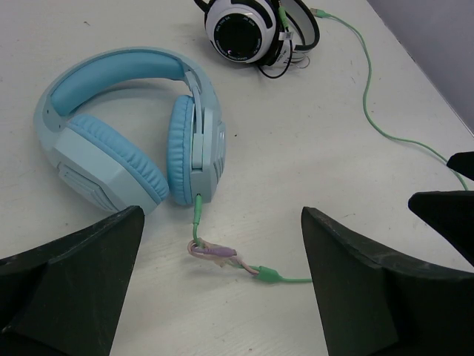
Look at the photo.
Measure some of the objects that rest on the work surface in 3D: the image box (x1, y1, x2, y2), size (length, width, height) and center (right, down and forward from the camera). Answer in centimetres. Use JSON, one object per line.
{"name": "light blue headphones", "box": [34, 47, 226, 214], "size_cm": [20.0, 17.0, 10.1], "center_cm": [-10.9, -5.6, 29.8]}

